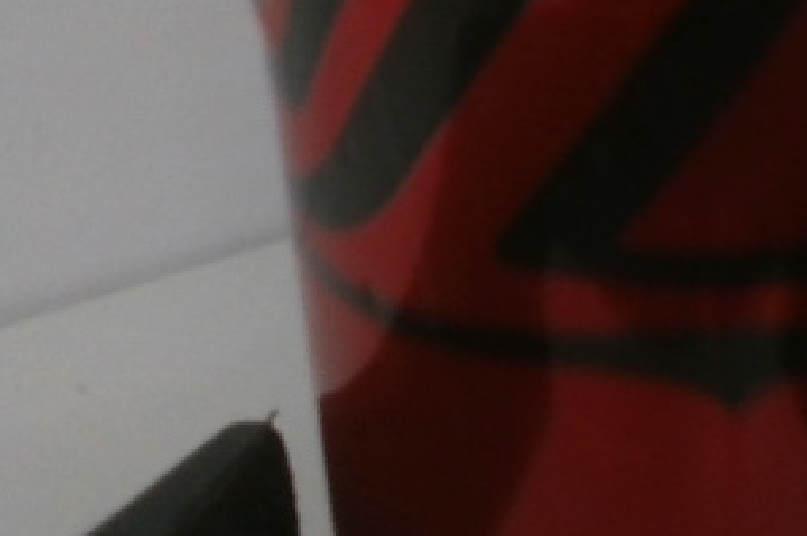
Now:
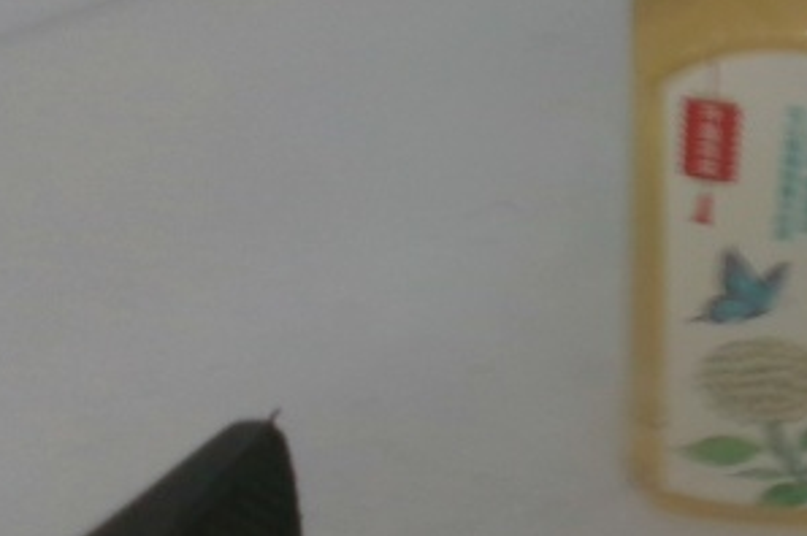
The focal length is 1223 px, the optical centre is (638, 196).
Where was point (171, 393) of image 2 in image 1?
out of view
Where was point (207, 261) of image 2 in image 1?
out of view
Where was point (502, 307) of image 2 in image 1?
out of view
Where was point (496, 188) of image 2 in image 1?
out of view
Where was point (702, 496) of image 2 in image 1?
out of view
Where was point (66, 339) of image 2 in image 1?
out of view
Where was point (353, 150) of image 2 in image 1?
out of view
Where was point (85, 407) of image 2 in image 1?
out of view
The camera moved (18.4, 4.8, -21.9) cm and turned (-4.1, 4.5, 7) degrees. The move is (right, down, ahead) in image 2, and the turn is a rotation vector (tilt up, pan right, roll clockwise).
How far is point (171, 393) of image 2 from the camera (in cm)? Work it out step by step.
Same point in image 1: out of view, so can't triangulate
Depth by eye ≈ 32.3 cm
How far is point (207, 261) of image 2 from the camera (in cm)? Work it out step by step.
Same point in image 1: out of view, so can't triangulate
Depth by eye ≈ 36.6 cm
